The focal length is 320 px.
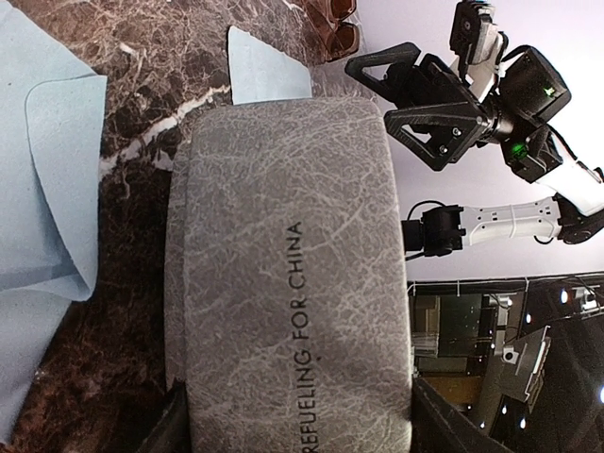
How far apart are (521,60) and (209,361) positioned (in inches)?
14.00

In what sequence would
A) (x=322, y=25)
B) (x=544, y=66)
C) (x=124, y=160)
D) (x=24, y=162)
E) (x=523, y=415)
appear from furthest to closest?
(x=523, y=415) > (x=322, y=25) > (x=544, y=66) > (x=124, y=160) > (x=24, y=162)

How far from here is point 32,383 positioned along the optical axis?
0.235 ft

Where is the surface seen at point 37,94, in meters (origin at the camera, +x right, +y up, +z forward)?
(-0.085, 0.044, 0.077)

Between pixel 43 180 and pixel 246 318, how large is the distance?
3.02 inches

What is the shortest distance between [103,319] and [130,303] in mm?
14

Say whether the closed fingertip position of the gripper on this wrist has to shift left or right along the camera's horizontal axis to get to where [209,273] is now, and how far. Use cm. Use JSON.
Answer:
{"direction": "left", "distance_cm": 2.6}

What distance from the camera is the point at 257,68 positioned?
209 mm

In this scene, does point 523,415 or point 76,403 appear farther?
point 523,415

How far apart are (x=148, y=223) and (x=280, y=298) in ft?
0.242

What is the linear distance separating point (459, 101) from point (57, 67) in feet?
0.909

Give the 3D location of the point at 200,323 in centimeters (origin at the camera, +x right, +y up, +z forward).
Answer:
(-2.6, -2.6, 8.4)

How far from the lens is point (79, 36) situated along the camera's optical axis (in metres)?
0.090

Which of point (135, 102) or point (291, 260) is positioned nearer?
point (291, 260)

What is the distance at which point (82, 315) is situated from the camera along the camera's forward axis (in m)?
0.095

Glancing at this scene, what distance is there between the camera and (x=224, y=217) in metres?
0.091

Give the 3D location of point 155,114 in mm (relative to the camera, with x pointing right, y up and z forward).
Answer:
(-62, 50, 130)

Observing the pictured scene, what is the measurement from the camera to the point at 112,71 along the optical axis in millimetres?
107

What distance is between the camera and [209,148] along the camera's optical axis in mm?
97

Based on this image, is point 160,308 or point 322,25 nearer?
point 160,308

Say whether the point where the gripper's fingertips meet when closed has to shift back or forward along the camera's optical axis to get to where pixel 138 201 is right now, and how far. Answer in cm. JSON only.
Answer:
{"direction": "forward", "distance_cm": 2.9}

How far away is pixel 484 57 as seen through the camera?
0.693ft

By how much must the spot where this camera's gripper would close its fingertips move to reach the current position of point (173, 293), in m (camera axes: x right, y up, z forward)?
(-0.042, 0.032, 0.007)

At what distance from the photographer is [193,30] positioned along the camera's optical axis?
0.493 feet

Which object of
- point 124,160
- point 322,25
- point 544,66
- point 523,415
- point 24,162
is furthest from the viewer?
point 523,415

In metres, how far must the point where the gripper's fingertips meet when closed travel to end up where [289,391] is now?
0.018

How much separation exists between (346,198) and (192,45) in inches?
5.04
